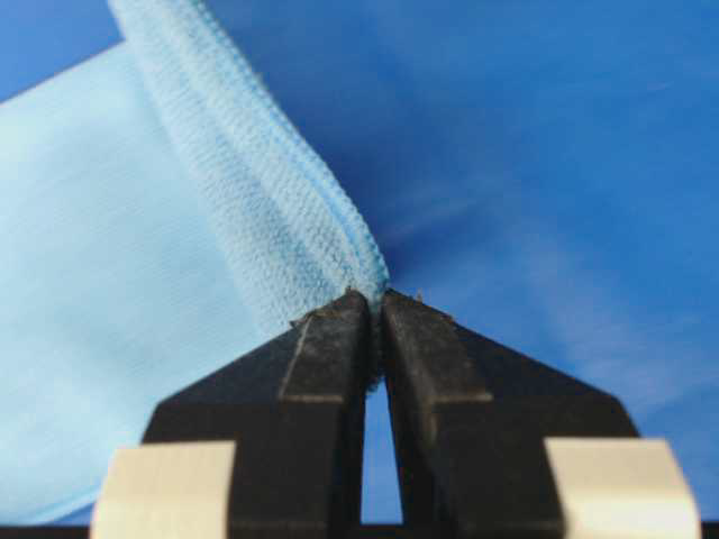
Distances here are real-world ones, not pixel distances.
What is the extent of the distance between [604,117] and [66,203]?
0.192 meters

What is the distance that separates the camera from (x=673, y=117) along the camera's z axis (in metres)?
0.269

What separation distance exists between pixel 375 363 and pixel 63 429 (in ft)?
0.461

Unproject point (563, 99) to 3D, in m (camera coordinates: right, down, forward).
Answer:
(0.076, -0.066, 0.267)

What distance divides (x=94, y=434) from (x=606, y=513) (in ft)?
0.654

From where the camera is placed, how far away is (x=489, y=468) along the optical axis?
77 millimetres

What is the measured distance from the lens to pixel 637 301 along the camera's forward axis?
0.857ft

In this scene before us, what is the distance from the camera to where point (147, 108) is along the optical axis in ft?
0.807

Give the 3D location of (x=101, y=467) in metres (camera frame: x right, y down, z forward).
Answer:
(-0.083, 0.061, 0.238)

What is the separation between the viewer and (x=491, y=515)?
7.6 cm

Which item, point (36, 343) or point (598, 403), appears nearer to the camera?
point (598, 403)

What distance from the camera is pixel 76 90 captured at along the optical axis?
0.246 meters

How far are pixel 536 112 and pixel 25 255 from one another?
185 millimetres

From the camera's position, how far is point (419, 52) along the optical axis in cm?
26.5

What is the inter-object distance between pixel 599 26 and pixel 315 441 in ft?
0.791

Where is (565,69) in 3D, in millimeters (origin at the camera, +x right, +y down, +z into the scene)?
(77, -78, 268)

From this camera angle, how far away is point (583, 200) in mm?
264

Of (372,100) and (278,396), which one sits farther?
(372,100)

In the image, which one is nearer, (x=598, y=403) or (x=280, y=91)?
(x=598, y=403)

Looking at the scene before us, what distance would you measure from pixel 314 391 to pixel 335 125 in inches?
7.18

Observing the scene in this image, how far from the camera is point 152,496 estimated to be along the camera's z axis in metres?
0.076
